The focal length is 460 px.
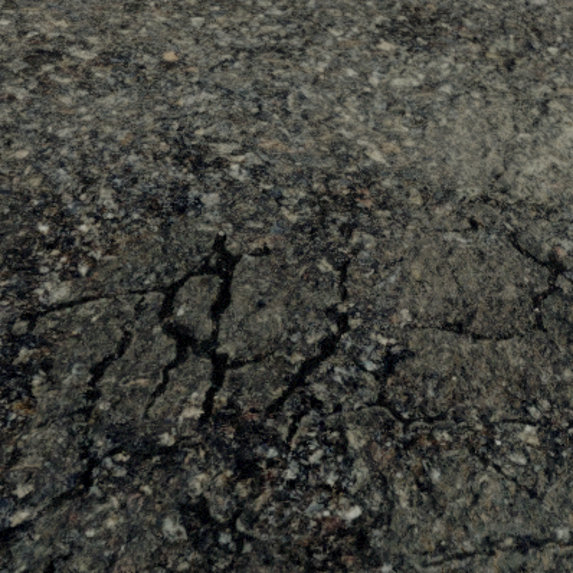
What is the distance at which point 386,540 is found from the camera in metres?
1.38

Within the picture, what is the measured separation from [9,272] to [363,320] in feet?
3.88

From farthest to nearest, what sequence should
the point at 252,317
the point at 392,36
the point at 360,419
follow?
the point at 392,36
the point at 252,317
the point at 360,419

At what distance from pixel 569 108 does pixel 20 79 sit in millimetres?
2598

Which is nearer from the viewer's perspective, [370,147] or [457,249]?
[457,249]

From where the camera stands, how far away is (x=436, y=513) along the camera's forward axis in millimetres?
1411

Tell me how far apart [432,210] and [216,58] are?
1250 mm

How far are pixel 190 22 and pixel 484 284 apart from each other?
1875mm

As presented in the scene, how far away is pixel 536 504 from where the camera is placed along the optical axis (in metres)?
1.43

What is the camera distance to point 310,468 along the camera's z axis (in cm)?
144

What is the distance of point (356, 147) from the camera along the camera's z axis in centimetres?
194

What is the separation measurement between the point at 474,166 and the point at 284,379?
1.25m

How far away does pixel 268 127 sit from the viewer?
6.38 ft

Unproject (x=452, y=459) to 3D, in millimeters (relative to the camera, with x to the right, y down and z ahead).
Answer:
(519, 525, 1468)

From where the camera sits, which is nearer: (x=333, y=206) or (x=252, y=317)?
(x=252, y=317)

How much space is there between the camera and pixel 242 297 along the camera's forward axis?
163 cm

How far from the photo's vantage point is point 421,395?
5.04 feet

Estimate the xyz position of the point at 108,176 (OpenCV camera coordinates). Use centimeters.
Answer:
(-67, -43, 178)

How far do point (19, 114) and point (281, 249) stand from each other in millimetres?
1196

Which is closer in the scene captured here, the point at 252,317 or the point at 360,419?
the point at 360,419

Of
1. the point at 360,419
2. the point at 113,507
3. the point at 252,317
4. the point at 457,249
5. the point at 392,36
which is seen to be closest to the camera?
the point at 113,507

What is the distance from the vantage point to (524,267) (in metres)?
1.76

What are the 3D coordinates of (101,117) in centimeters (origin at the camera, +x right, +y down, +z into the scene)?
(-76, -71, 190)
